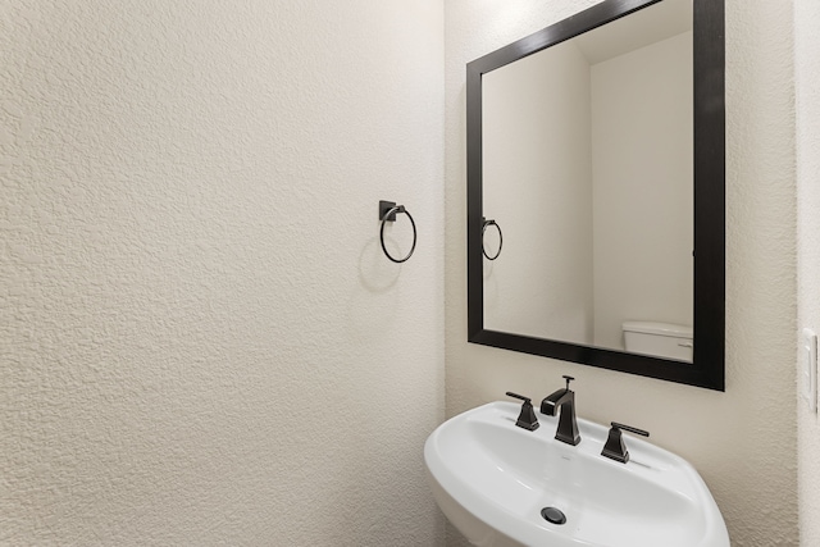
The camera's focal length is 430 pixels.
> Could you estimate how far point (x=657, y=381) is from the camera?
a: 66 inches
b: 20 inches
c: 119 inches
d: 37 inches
d
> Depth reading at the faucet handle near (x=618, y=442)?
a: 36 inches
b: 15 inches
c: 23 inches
a
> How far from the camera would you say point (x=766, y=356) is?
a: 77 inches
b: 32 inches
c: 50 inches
b
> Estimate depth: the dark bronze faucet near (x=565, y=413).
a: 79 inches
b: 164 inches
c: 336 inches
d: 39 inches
d
